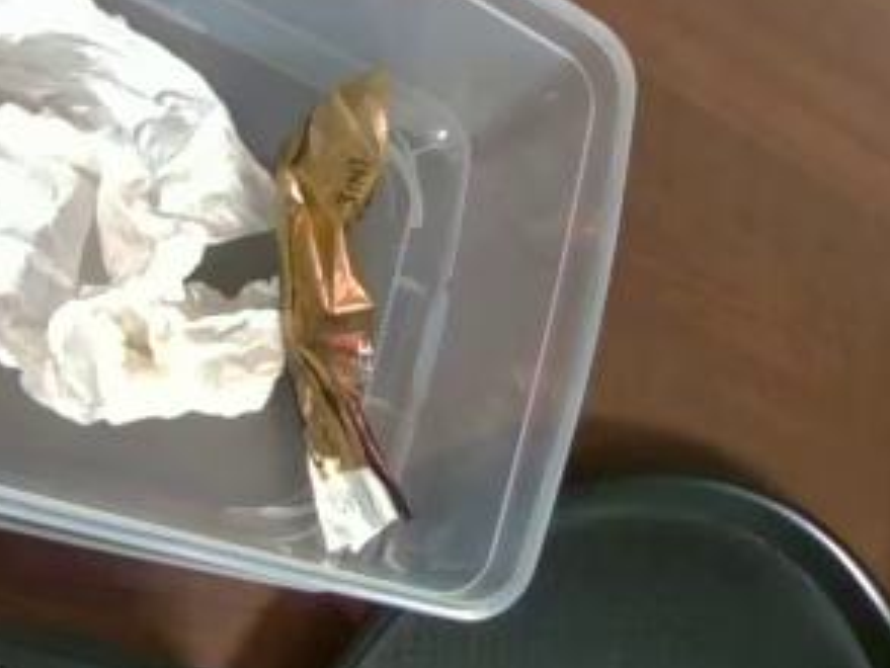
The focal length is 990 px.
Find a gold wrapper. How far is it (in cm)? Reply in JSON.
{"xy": [332, 162], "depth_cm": 32.8}
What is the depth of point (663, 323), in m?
0.446
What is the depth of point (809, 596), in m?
0.463
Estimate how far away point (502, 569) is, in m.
0.268
